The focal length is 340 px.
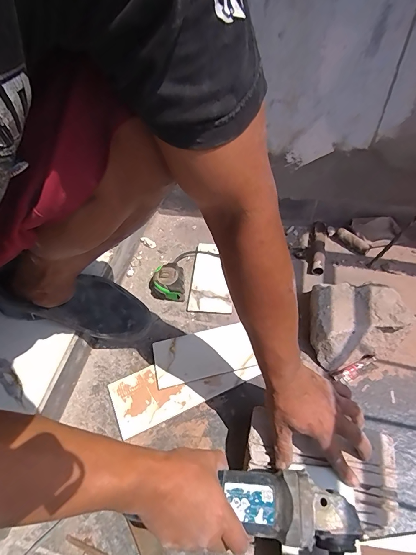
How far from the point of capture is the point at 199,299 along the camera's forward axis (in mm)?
704

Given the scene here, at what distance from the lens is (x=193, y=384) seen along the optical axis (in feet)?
1.954

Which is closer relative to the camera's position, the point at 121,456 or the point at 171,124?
the point at 171,124

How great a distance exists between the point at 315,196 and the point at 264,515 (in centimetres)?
63.7

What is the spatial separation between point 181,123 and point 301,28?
45.9 cm

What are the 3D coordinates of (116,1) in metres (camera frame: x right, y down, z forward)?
(-0.046, -0.139, 0.169)

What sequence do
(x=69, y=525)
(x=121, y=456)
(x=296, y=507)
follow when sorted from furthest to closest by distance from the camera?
(x=69, y=525) → (x=296, y=507) → (x=121, y=456)

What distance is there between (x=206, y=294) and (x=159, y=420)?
26.5 centimetres

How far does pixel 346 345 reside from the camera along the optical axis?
0.580 meters

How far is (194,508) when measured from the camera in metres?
0.347

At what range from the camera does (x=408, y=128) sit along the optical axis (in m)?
0.603

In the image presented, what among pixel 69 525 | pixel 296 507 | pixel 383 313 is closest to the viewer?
pixel 296 507

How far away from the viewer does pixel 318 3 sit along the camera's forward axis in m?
0.504

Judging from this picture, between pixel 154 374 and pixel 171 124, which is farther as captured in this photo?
pixel 154 374

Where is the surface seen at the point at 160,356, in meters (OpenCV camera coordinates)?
(-0.088, 0.147, 0.624)

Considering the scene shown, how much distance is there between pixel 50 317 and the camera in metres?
0.563

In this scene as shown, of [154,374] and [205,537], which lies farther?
[154,374]

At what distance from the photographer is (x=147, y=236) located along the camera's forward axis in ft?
2.836

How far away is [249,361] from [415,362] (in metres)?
0.299

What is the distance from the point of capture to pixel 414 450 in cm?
52.2

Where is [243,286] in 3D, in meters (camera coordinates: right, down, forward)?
(0.037, 0.010, 0.343)

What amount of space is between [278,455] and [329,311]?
26.0 centimetres

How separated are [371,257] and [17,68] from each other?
0.751 m
